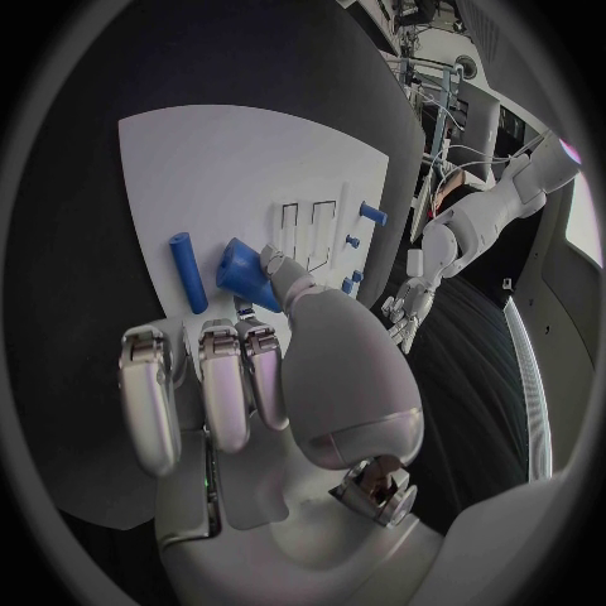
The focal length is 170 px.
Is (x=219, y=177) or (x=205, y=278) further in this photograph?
(x=205, y=278)

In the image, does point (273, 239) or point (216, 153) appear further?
point (273, 239)

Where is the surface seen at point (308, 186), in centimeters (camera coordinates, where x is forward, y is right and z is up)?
(16.8, 1.1, 10.1)

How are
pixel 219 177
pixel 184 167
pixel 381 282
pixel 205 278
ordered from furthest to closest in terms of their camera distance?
1. pixel 381 282
2. pixel 205 278
3. pixel 219 177
4. pixel 184 167

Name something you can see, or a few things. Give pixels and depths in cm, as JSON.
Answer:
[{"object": "blue bar", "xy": [187, 270], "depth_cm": 10.3}]

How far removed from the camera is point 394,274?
4.548 ft

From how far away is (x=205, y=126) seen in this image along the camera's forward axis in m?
0.08

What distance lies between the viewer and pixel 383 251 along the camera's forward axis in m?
0.51

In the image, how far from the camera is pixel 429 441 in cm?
53.1

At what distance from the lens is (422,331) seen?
100.4cm

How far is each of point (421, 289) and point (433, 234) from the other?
0.364 ft

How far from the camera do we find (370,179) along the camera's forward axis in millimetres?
256

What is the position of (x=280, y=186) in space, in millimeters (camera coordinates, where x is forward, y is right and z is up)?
(146, -17, 88)

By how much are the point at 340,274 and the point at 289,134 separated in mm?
220

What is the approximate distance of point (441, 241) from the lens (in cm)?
27.6

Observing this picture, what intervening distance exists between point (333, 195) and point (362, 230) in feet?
0.43

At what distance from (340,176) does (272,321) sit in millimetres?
176

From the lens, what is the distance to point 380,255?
19.94 inches
